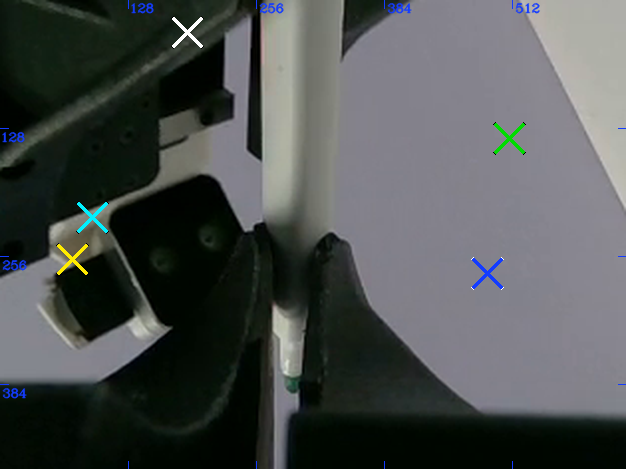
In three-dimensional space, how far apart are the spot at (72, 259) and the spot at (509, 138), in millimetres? Estimated: 503 millimetres.
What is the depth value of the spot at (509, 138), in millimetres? About 669 millimetres from the camera.
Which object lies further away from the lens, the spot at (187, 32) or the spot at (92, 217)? the spot at (92, 217)
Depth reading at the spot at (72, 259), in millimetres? Approximately 239 millimetres.
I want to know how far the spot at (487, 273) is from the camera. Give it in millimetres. The camera is 647 millimetres from the spot at (487, 273).
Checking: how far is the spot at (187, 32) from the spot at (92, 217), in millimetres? My estimate is 132 millimetres.
